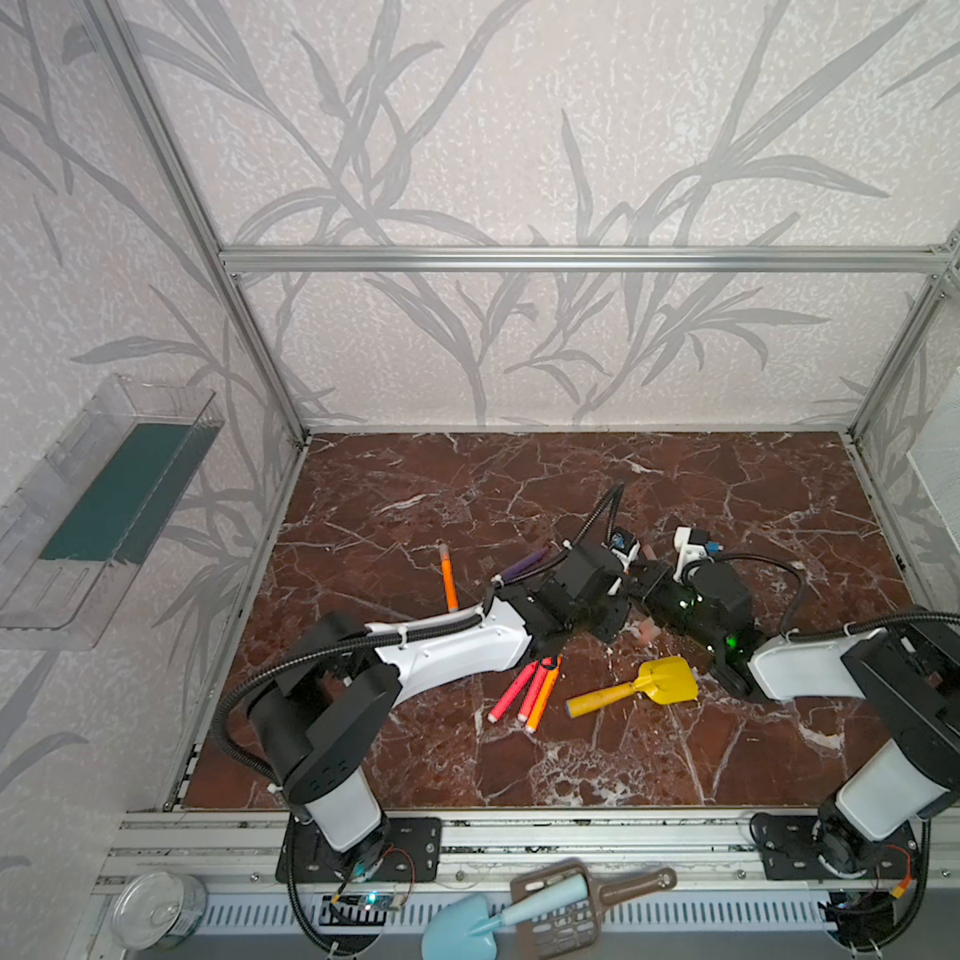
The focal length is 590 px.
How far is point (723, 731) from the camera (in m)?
0.85
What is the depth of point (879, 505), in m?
1.16
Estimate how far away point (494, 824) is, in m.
0.78
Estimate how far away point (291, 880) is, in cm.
71.0
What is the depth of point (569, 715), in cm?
85.2
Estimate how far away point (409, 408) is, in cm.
124.1
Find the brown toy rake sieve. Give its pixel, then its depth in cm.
(530, 881), 72.9 cm
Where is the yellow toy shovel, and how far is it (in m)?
(668, 680), 0.890 m
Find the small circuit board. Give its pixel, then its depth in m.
(380, 900), 0.717 m
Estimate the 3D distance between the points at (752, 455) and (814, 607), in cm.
34.6
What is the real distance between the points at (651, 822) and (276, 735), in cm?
53.8
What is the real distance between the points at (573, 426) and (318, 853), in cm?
86.8
